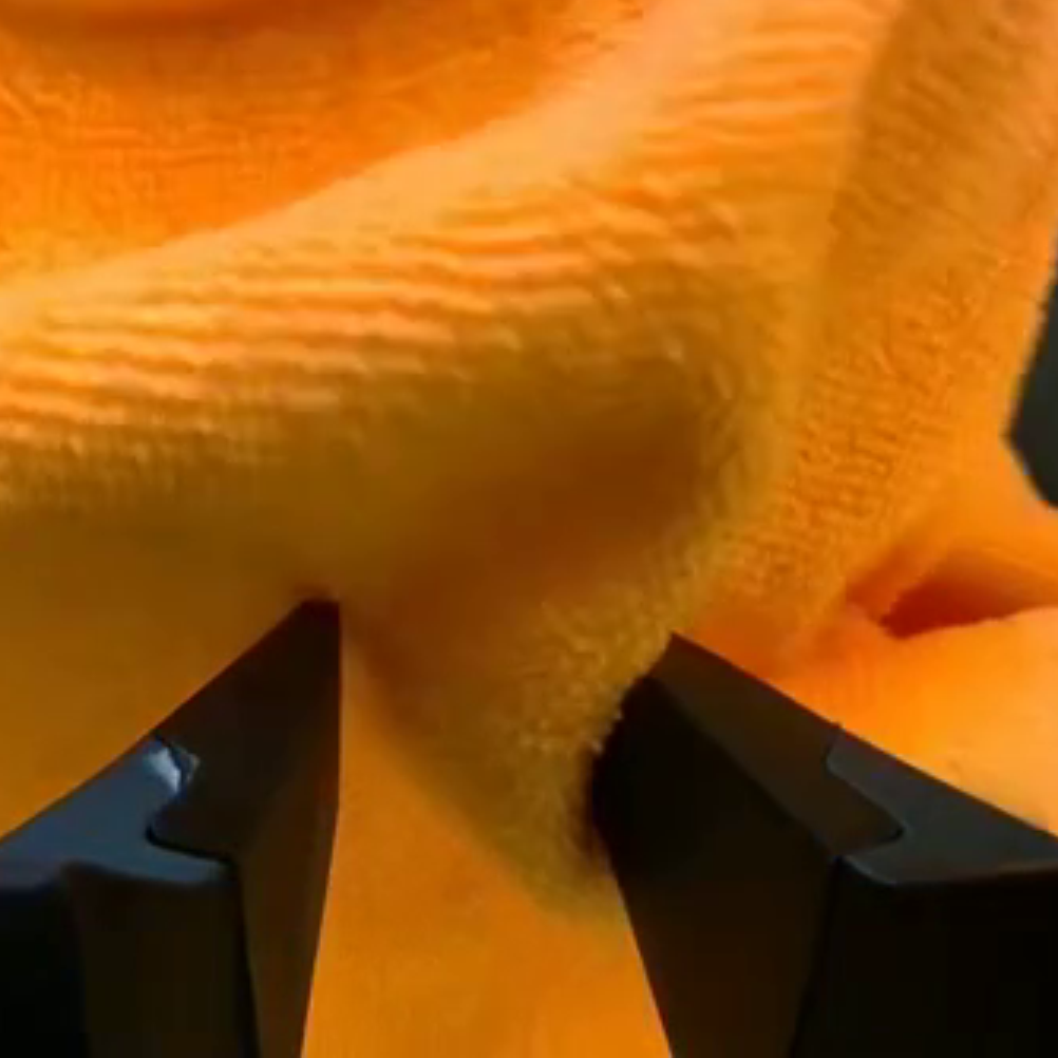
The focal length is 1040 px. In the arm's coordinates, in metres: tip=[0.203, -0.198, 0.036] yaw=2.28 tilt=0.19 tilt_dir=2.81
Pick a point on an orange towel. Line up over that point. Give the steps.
Orange towel: pixel (470, 663)
Spot straight below the gripper: (484, 660)
Error right in the image ≈ -0.006 m
Error up in the image ≈ 0.007 m
Image right, in the arm's axes = (cos(yaw), sin(yaw)) = (cos(2.28), sin(2.28)) = (-0.651, 0.759)
Image up, in the arm's axes = (-sin(yaw), cos(yaw)) = (-0.759, -0.651)
Move = error right × image right + error up × image up = -0.006 × (-0.651, 0.759) + 0.007 × (-0.759, -0.651) = (-0.001, -0.009) m
New position = tip + move = (0.203, -0.198) + (-0.001, -0.009) = (0.202, -0.207) m
Distance to move = √((-0.001)² + (-0.009)²) = 0.009 m
Lined up to begin with (within 0.02 m)? 0.009 < 0.02, so yes
